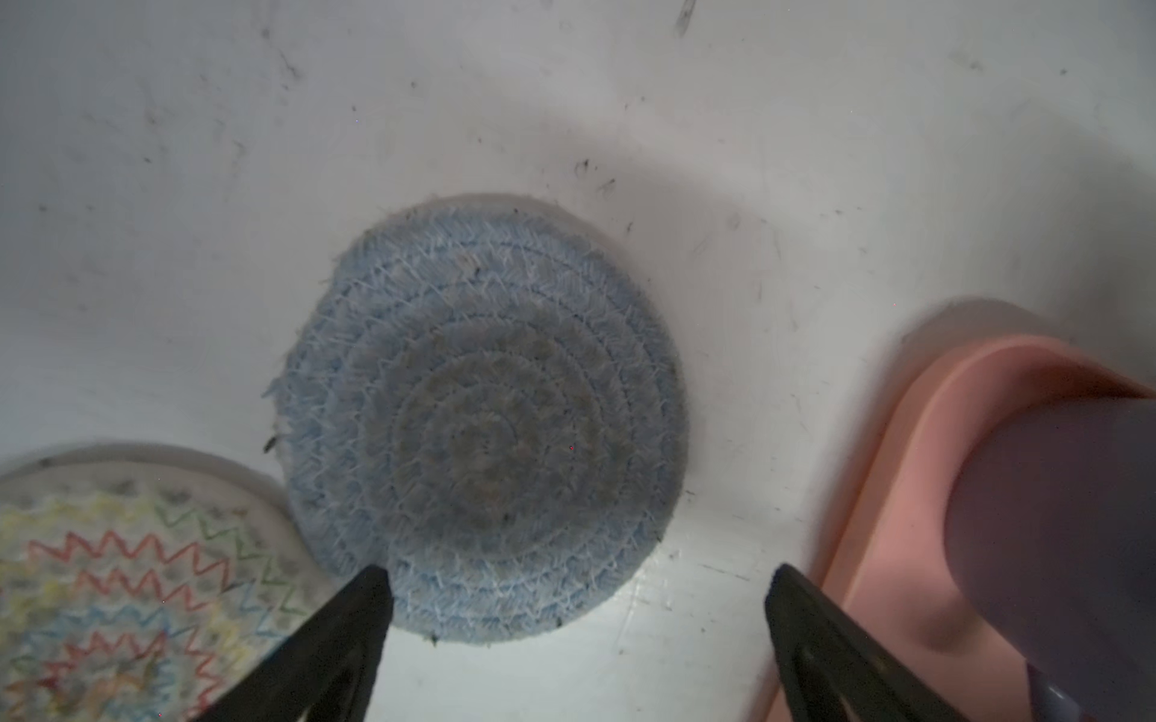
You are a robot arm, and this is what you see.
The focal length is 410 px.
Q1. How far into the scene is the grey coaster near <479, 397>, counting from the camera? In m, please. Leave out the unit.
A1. 0.102

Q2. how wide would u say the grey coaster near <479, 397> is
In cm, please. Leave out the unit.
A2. 10.4

